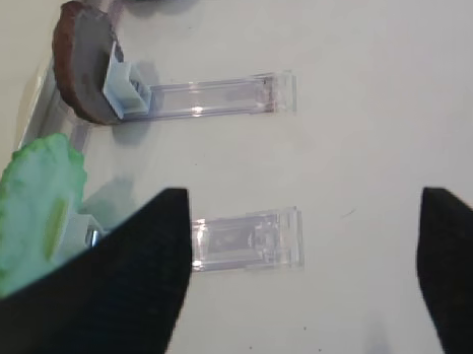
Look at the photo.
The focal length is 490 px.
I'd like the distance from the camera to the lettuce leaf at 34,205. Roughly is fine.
276 mm
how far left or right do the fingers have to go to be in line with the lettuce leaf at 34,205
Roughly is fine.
left 149 mm
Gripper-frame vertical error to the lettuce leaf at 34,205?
down 79 mm
